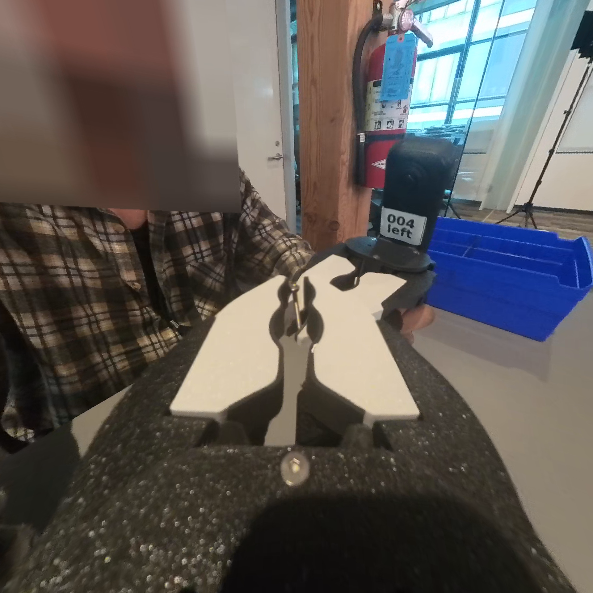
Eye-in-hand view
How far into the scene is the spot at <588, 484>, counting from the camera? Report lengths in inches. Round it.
around 8 inches
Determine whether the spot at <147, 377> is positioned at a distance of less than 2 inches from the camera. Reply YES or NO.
NO
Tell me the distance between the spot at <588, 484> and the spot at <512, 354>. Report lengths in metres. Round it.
around 0.16 metres
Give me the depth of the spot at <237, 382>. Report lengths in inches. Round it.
around 3 inches
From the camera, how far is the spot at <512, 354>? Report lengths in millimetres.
around 338 millimetres
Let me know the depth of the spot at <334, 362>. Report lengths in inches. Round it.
around 3 inches
